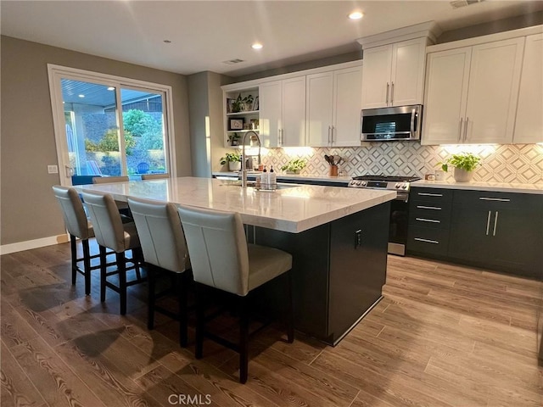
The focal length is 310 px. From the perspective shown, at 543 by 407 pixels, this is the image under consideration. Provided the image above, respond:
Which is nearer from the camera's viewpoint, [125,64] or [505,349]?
[505,349]

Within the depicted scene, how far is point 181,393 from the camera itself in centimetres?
165

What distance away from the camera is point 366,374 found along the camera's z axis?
1789 mm

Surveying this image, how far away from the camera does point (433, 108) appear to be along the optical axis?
367cm

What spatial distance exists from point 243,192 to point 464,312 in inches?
80.8

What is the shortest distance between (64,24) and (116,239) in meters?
2.84

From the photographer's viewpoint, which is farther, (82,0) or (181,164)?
(181,164)

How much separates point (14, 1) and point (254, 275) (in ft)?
11.7

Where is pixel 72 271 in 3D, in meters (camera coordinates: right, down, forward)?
(-1.96, 0.67, 3.01)

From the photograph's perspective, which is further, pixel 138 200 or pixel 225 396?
pixel 138 200

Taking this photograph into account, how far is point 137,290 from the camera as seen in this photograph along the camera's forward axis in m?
2.91

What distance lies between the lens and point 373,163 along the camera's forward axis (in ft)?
14.9

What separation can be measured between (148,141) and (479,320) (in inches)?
214

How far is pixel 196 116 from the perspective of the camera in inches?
232

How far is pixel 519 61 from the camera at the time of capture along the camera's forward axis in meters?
3.16

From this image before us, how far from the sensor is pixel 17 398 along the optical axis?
1624 millimetres

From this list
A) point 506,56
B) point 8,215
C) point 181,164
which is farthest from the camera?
point 181,164

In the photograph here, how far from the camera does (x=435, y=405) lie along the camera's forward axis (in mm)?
1561

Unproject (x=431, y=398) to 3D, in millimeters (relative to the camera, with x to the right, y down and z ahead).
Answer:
(838, 1025, 1605)

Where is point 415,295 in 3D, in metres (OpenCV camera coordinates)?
(1.31, 0.84, 2.78)

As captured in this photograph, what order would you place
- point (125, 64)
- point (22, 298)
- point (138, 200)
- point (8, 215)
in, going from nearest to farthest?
point (138, 200) → point (22, 298) → point (8, 215) → point (125, 64)

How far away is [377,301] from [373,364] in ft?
2.71

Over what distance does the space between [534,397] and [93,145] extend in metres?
5.60
